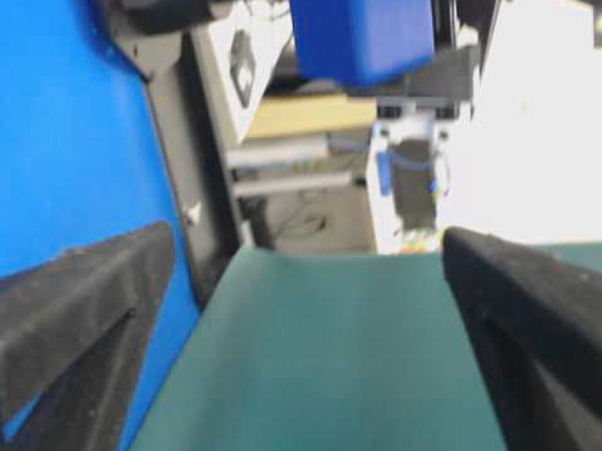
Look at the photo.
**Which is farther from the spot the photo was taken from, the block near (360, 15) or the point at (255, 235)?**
point at (255, 235)

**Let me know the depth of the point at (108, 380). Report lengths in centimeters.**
12.9

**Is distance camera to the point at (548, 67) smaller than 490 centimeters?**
yes

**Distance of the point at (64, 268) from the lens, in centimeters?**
12.2

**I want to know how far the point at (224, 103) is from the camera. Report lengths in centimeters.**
119.2

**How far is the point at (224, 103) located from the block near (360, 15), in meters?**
0.929

